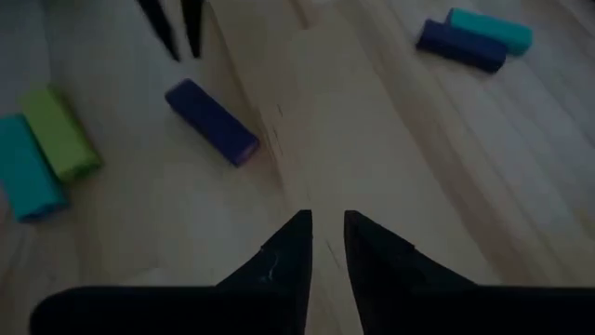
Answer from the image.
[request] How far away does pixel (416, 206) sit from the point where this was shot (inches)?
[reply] About 8.6 in from the camera.
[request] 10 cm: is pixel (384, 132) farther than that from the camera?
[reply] yes
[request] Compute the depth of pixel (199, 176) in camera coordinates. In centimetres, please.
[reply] I'd estimate 21.5 cm.
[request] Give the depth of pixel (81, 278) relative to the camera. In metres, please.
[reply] Maybe 0.185 m.
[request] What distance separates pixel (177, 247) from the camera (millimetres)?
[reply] Its depth is about 196 mm.
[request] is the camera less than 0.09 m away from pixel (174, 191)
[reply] no
